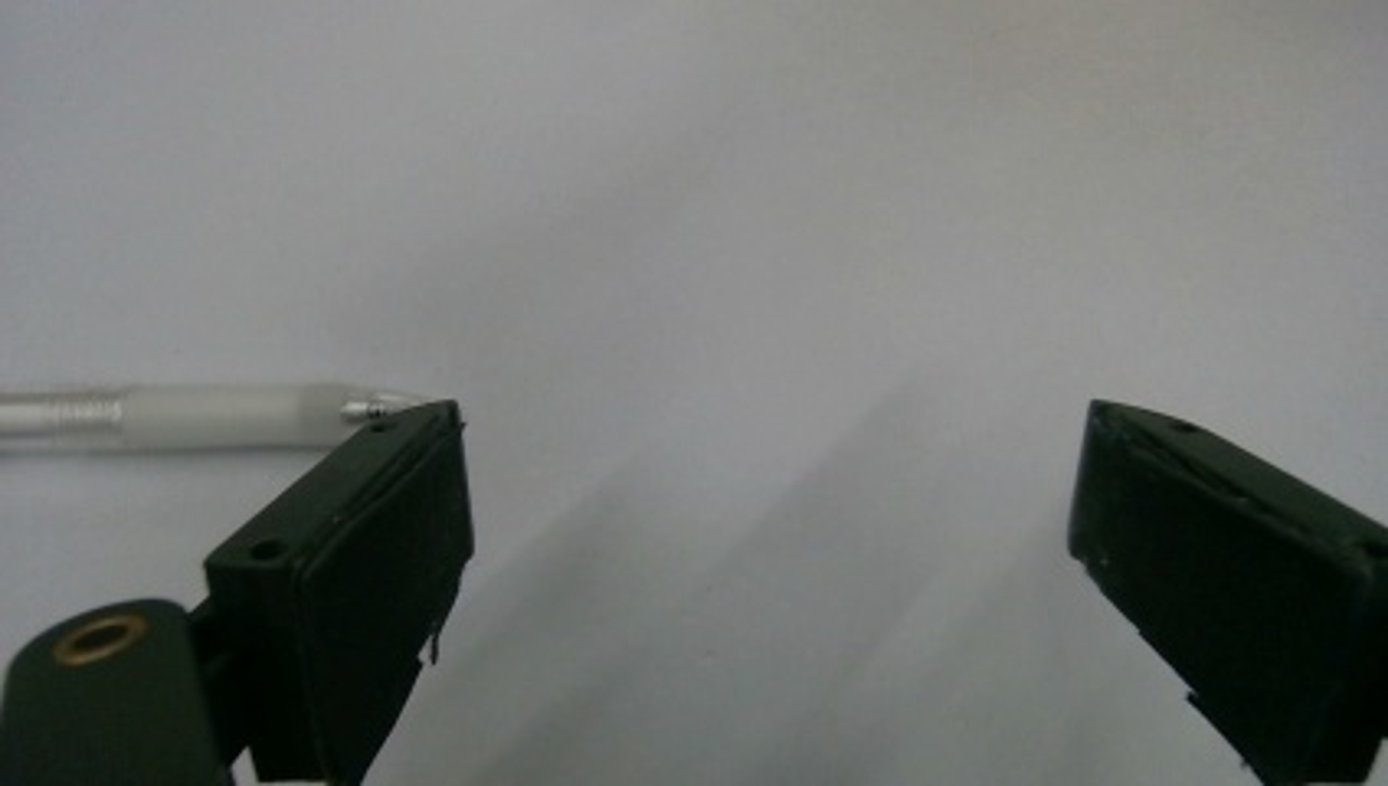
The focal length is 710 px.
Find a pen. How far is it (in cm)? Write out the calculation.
Pixel: (155, 417)
Edge pixels: (212, 386), (213, 445)
Span in pixels = sqrt((213 - 212)^2 + (445 - 386)^2) = 59 px
Physical span: about 1.1 cm
Distance from the camera = focal length * physical span / span in pixels = 710 * 1.1 / 59 = 13.2 cm
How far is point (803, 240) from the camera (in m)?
0.15
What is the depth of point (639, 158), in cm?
16.3
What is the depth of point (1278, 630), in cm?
6.3
